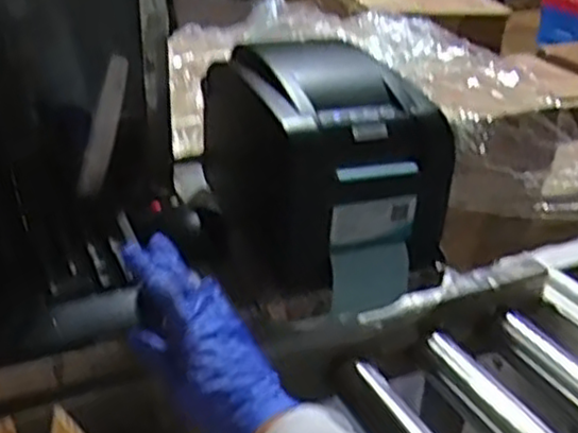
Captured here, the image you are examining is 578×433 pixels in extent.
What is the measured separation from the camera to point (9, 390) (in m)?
0.533

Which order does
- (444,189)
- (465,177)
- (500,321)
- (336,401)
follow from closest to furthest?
1. (444,189)
2. (336,401)
3. (500,321)
4. (465,177)

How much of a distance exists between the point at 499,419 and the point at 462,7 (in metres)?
1.426

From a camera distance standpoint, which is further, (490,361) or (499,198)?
(499,198)

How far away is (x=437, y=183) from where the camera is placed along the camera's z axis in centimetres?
64.7

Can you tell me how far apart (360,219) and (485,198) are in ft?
2.459

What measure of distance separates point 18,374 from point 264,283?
22.7cm

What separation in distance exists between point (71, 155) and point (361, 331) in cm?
35.3

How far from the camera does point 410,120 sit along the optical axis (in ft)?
2.101

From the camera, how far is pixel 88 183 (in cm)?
75.0

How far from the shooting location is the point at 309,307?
2.119 feet

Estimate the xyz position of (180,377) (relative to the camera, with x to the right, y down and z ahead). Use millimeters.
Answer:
(-75, 111, 530)

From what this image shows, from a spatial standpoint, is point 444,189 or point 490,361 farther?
point 490,361

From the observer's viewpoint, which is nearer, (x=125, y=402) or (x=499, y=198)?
(x=125, y=402)

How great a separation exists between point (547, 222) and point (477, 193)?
176mm

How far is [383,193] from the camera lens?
2.066 feet

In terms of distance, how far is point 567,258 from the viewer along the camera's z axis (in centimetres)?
102.9

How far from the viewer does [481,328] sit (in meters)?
0.874

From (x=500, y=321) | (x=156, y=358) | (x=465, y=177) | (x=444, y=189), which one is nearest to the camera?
(x=156, y=358)

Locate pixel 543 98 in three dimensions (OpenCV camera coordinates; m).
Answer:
(0.422, -0.197, 1.303)

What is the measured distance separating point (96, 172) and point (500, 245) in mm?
884

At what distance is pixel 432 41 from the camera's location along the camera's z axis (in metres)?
1.519

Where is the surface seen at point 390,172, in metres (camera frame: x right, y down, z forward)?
(0.081, -0.035, 0.622)
